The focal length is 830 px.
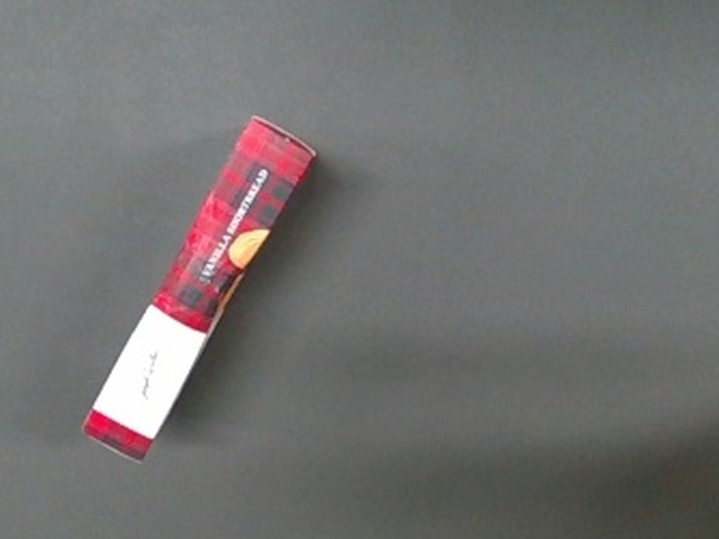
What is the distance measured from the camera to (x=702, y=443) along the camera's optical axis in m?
0.61

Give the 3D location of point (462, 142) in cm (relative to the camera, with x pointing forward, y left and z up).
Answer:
(55.7, -6.5, 8.1)

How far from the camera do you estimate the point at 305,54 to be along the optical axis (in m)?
0.54

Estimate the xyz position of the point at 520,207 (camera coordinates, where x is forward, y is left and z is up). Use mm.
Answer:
(569, -105, 40)

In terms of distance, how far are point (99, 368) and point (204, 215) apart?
0.16 meters

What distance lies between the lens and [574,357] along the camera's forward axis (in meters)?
0.59

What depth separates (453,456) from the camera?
1.933 ft

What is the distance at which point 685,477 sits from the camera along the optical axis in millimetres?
610

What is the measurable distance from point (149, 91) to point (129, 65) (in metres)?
0.02

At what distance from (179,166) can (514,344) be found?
256 mm

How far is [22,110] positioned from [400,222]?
0.25 metres

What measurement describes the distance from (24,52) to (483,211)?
12.26 inches

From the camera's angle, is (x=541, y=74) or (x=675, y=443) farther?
(x=675, y=443)

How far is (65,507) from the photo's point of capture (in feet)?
1.85

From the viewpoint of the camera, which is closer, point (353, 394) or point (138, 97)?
point (138, 97)

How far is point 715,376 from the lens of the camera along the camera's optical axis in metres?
0.60

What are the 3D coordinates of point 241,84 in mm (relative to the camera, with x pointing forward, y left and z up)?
(535, 76, 116)

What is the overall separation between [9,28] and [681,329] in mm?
485

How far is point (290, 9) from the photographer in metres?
0.53

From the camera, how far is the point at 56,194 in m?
0.54
